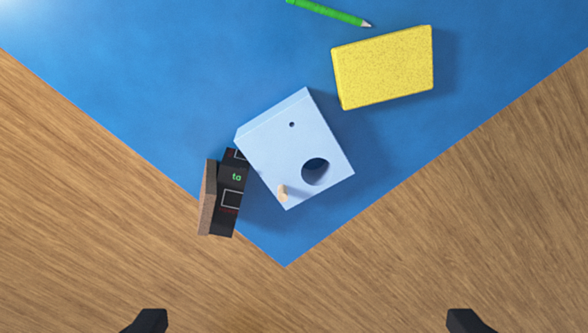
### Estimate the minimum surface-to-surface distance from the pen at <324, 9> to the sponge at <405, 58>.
1.2 centimetres

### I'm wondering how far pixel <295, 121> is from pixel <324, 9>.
12.4 centimetres

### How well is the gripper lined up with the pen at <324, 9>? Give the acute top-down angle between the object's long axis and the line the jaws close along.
16°

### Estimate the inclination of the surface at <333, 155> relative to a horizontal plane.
0°

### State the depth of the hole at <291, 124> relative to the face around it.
1.0 centimetres

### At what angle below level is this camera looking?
64°

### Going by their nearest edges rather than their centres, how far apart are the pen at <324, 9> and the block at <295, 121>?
8.0 centimetres

